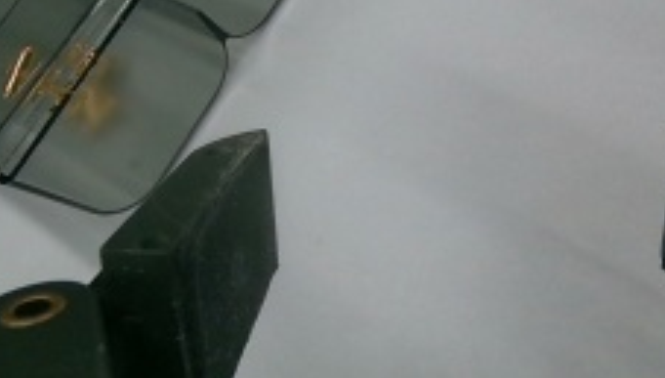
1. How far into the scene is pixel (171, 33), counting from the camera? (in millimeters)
Depth: 174mm.
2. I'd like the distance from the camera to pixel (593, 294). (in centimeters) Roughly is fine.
14cm or so.
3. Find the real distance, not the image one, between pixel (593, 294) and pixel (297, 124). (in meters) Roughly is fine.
Estimated: 0.09m.
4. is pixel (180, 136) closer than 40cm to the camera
yes
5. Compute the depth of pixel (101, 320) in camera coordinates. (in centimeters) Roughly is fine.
Estimated at 7cm.
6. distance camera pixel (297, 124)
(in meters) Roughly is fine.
About 0.19m.
